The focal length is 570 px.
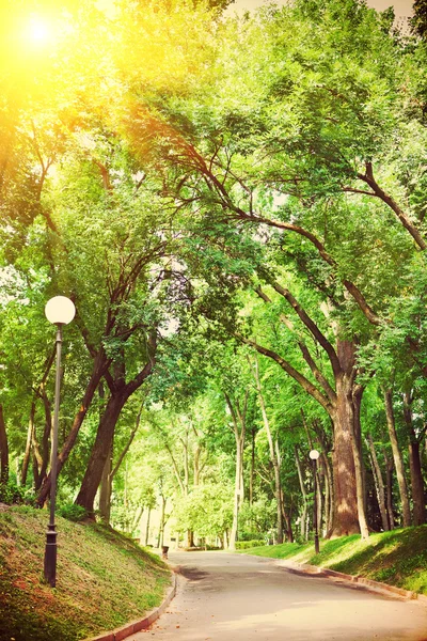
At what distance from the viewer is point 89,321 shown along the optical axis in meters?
18.2

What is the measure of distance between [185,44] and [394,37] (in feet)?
17.4

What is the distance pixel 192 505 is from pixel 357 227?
104ft

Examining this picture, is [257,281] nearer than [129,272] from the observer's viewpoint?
No

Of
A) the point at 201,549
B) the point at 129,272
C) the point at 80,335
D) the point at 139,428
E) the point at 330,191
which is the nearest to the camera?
the point at 330,191

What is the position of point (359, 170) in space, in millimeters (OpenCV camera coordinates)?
(3958, -4074, 15523)

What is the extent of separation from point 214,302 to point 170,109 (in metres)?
6.37

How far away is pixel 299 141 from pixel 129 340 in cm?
916

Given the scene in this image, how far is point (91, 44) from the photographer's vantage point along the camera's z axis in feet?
44.4

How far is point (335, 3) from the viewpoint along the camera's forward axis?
1327cm

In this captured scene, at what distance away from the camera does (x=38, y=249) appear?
1836 cm

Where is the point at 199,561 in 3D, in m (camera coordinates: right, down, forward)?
(-0.69, 11.53, 27.38)

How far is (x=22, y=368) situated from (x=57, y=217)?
26.5 ft

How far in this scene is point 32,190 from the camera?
15.4 meters

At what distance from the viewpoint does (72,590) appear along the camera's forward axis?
28.5 ft

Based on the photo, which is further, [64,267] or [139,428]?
[139,428]

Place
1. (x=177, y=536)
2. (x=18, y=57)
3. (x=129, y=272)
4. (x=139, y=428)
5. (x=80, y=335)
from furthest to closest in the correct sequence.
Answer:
(x=177, y=536)
(x=139, y=428)
(x=80, y=335)
(x=129, y=272)
(x=18, y=57)

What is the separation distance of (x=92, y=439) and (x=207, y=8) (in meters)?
19.4

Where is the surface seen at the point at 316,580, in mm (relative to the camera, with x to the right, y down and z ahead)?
(2983, 7526, 16547)

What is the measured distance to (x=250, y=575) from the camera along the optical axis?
59.6 feet

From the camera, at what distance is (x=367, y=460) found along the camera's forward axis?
1523 inches

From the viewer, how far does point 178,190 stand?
1588 centimetres

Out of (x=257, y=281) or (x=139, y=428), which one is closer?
(x=257, y=281)
